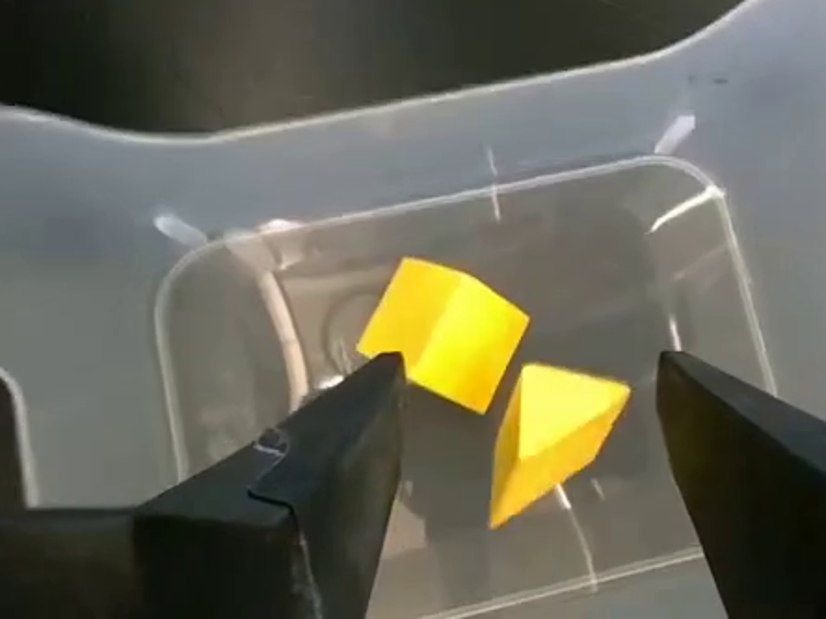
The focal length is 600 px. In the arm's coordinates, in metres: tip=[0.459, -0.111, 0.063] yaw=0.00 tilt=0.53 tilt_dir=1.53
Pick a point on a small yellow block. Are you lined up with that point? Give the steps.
Small yellow block: pixel (447, 322)
Going straight down, the gripper lands at: (516, 383)
Offset right in the image ≈ -0.021 m
Offset up in the image ≈ 0.017 m
Image right, in the arm's axes = (cos(yaw), sin(yaw)) = (cos(0.00), sin(0.00)) = (1.000, 0.000)
Image up, in the arm's axes = (-sin(yaw), cos(yaw)) = (0.000, 1.000)
Move = offset right · image right + offset up · image up = -0.021 · (1.000, 0.000) + 0.017 · (0.000, 1.000) = (-0.021, 0.017) m
New position = tip + move = (0.459, -0.111) + (-0.021, 0.017) = (0.438, -0.094) m
Length of the move = √((-0.021)² + 0.017²) = 0.027 m
Lined up (within 0.02 m)? 0.027 ≥ 0.02, so no
